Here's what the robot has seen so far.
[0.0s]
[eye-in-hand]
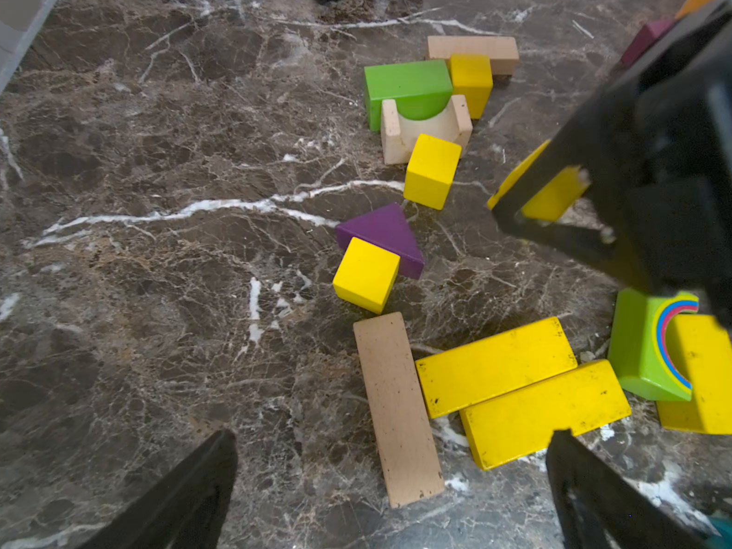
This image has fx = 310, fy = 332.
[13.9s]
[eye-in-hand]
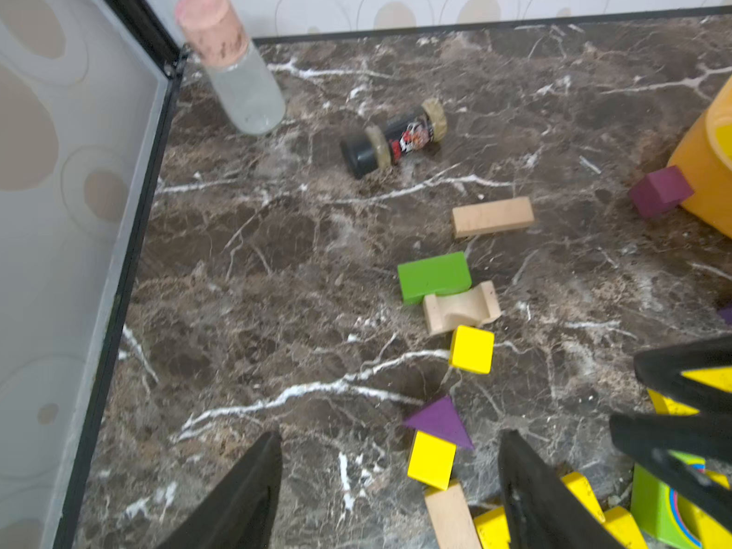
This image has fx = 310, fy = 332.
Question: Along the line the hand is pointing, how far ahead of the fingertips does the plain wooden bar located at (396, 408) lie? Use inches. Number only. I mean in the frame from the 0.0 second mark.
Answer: 2.2

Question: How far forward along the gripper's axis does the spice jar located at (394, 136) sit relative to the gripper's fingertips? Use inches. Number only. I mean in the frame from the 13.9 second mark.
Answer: 10.5

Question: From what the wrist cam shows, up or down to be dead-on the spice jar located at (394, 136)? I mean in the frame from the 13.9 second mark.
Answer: up

